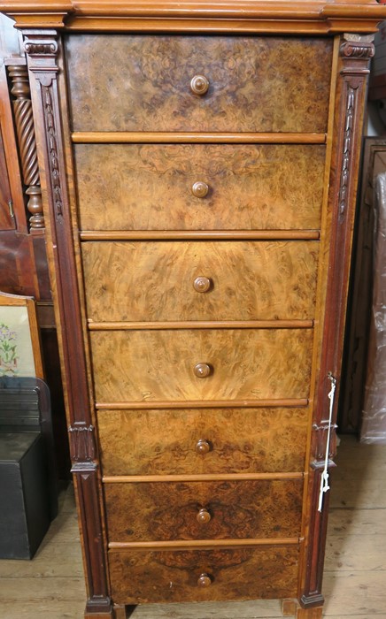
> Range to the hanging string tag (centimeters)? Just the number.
152
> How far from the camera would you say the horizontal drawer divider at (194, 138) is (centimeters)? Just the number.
133
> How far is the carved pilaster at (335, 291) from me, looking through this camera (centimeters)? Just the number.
141
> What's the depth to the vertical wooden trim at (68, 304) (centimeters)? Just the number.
140
